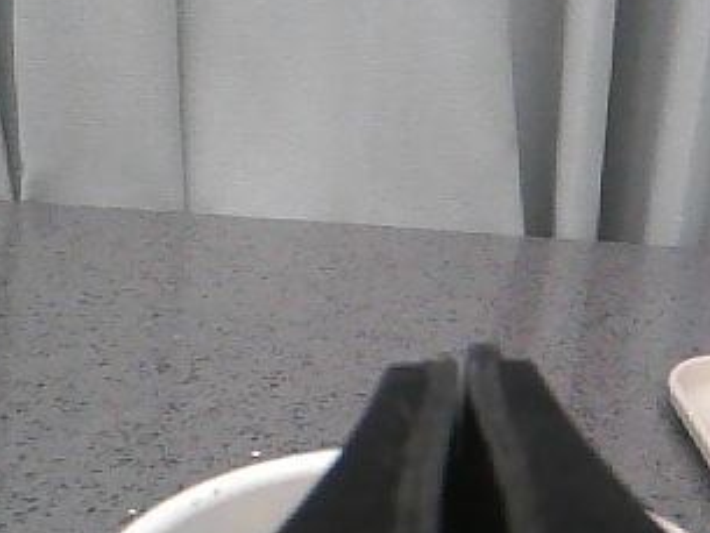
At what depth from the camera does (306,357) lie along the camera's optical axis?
459mm

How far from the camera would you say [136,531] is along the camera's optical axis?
0.185 metres

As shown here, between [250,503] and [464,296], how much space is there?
1.145 ft

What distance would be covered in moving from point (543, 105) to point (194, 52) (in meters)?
0.197

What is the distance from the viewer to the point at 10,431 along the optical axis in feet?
1.278

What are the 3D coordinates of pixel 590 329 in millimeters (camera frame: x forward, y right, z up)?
(508, 105, -28)

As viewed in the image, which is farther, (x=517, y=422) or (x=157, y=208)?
(x=157, y=208)

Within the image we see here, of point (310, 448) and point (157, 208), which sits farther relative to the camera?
point (157, 208)

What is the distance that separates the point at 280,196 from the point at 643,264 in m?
0.205

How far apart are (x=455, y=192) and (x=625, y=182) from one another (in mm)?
108

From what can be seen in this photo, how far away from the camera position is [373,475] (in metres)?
0.094

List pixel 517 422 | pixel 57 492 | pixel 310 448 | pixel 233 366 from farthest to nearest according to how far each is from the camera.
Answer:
pixel 233 366, pixel 310 448, pixel 57 492, pixel 517 422

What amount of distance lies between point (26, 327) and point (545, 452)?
15.97 inches

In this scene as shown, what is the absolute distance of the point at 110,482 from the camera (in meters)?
0.360

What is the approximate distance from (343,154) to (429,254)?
8.2 centimetres

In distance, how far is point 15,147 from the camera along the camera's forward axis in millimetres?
638

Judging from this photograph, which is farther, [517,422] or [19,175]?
[19,175]

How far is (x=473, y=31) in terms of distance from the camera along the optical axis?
609mm

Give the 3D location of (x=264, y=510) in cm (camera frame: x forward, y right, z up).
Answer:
(19.7, -1.5, -4.1)

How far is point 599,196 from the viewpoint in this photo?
0.657 m

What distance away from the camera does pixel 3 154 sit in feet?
2.083

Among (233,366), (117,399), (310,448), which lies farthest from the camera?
(233,366)

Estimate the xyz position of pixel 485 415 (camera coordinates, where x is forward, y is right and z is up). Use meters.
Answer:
(0.105, 0.012, -0.014)
